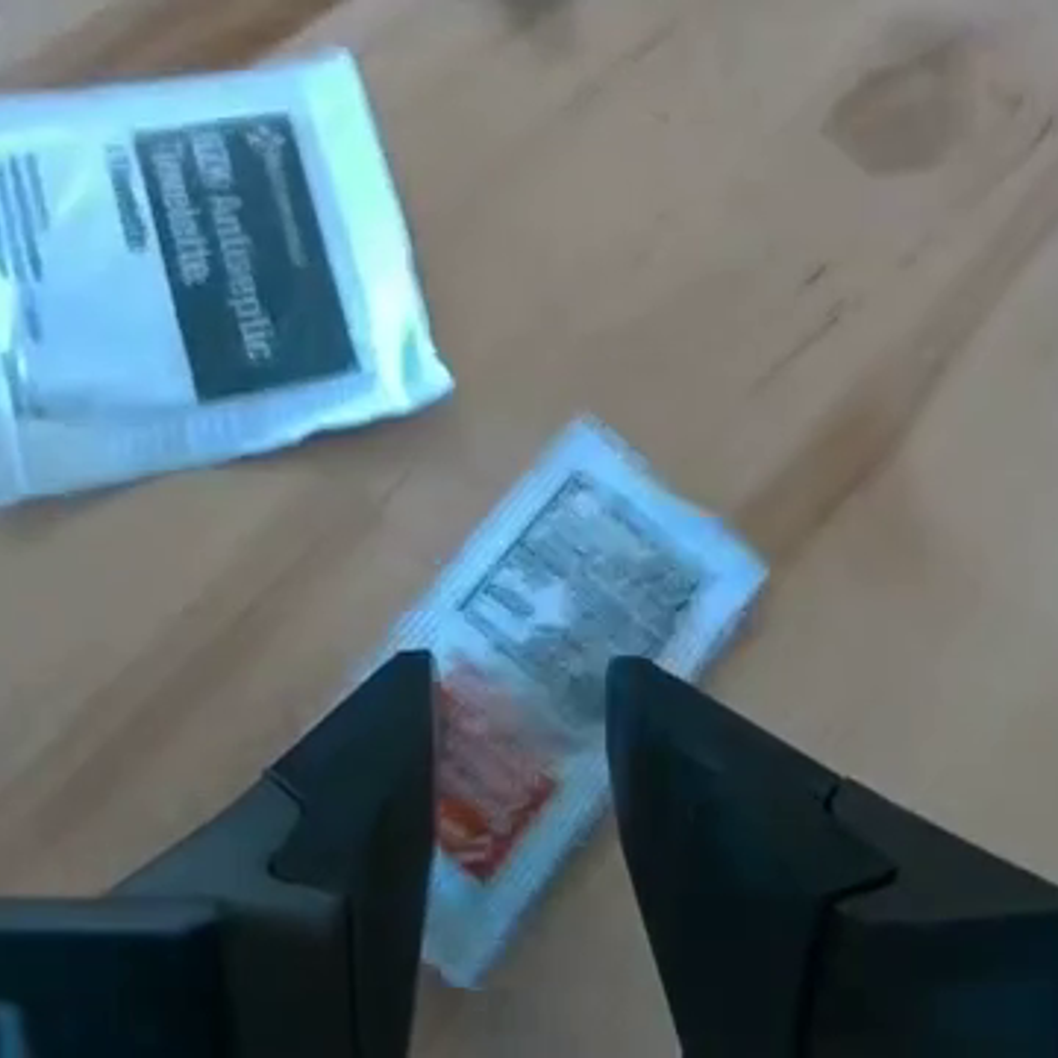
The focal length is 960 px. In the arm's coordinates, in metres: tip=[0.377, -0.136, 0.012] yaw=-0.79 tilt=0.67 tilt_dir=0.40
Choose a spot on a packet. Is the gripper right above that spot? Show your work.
Packet: at (565, 662)
Spot straight below the gripper: (504, 710)
Error right in the picture: about 0.008 m
Error up in the picture: about 0.006 m
Picture right, in the arm's axes = (cos(yaw), sin(yaw)) = (cos(-0.79), sin(-0.79)) = (0.704, -0.710)
Picture up, in the arm's axes = (-sin(yaw), cos(yaw)) = (0.710, 0.704)
Move = error right * picture right + error up * picture up = 0.008 * (0.704, -0.710) + 0.006 * (0.710, 0.704) = (0.010, -0.001) m
Target = tip + move = (0.377, -0.136) + (0.010, -0.001) = (0.387, -0.137) m
Length of the move = sqrt(0.010^2 + (-0.001)^2) = 0.010 m
Lined up (within 0.02 m)? 0.010 < 0.02, so yes
